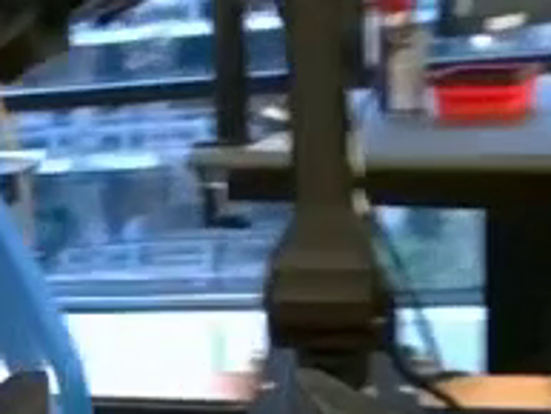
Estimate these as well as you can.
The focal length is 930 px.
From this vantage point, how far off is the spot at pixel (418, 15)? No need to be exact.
about 1.3 metres
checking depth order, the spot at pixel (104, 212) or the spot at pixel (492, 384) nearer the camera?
the spot at pixel (492, 384)
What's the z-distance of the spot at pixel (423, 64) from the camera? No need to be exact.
about 1.3 metres
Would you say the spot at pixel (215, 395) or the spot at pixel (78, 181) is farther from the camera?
the spot at pixel (78, 181)
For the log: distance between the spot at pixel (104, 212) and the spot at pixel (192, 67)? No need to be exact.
about 0.6 metres
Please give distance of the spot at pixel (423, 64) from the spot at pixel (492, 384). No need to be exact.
about 0.6 metres
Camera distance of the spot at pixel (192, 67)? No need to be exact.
about 3.3 metres
